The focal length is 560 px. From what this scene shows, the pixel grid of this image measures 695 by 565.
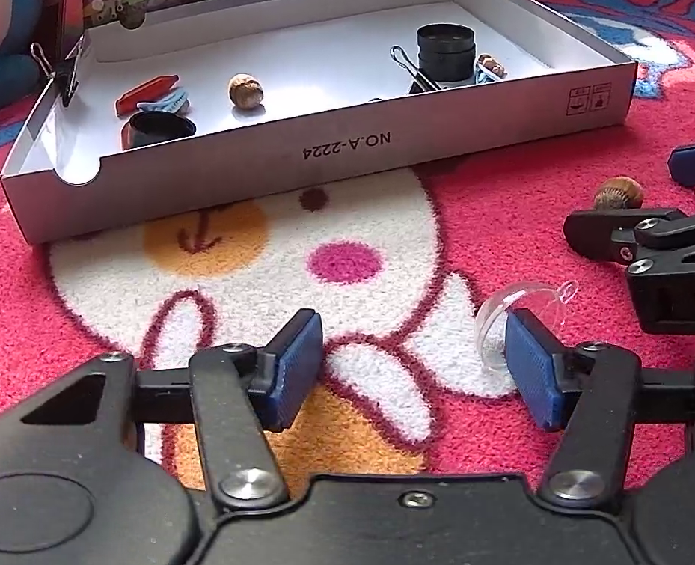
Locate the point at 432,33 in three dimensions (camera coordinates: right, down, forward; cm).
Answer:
(4.9, -14.8, 30.6)

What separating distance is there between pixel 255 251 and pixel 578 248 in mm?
120

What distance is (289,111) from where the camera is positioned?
28.4 cm

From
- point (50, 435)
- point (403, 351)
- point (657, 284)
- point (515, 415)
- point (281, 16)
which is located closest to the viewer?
point (50, 435)

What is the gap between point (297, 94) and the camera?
0.978ft

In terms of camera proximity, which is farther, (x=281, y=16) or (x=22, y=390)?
(x=281, y=16)

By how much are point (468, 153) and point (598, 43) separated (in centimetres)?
10.5

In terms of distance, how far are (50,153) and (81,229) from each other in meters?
0.064

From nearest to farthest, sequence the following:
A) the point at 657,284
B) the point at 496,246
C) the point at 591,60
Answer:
the point at 657,284, the point at 496,246, the point at 591,60

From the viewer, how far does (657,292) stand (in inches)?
4.88

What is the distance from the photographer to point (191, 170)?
21.4 cm

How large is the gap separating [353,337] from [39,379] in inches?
4.31

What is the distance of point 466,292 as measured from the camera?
0.608 feet

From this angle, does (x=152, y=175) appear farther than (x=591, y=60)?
No

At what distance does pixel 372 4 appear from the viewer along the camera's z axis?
394 mm

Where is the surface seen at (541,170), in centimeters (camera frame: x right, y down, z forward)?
(8.5, -4.8, 23.1)

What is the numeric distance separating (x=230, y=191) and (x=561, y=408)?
16.5 cm

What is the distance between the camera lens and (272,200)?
230mm

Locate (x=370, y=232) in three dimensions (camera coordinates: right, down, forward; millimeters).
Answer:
(9, -19, 210)

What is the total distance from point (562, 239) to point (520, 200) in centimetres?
2.8

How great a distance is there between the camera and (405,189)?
0.750 feet

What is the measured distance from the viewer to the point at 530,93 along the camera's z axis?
0.748 feet

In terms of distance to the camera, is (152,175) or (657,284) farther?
(152,175)
